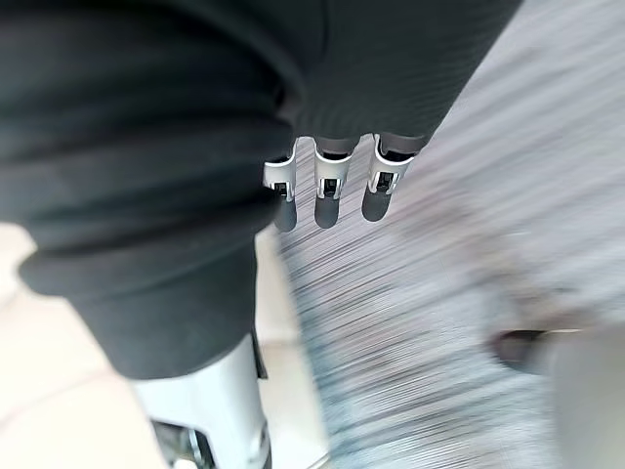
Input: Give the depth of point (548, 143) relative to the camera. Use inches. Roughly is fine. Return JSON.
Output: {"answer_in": 19}
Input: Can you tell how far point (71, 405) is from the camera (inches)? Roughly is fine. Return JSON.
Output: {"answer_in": 12}
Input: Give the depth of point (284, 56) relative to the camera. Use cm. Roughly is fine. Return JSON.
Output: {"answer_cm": 5}
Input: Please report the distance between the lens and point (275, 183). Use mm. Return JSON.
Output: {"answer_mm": 137}
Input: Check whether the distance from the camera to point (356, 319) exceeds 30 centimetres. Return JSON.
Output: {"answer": true}
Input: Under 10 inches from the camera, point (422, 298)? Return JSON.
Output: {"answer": false}
